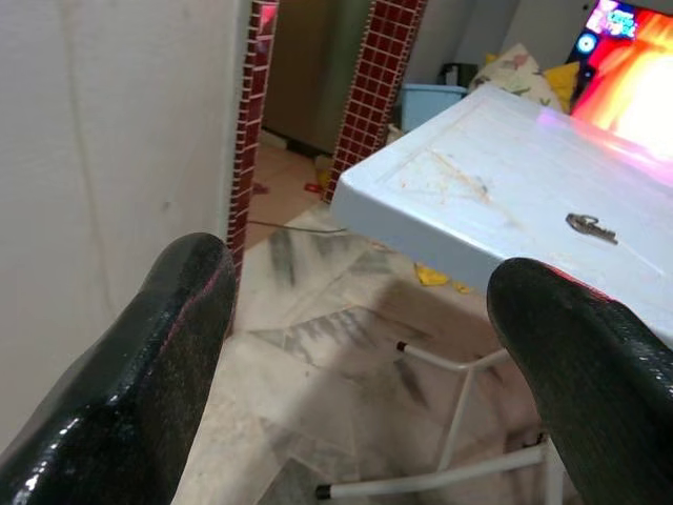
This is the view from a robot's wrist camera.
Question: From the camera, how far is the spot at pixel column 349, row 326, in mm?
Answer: About 1270 mm.

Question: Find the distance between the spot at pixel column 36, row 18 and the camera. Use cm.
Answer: Estimated at 42.7 cm.

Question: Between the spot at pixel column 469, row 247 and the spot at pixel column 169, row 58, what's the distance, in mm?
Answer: Around 503 mm, point to point.

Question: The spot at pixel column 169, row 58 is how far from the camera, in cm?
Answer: Its depth is about 59.4 cm.

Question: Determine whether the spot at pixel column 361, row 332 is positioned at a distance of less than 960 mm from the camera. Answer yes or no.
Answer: no

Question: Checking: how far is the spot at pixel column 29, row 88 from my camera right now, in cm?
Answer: The spot at pixel column 29, row 88 sits about 45.1 cm away.

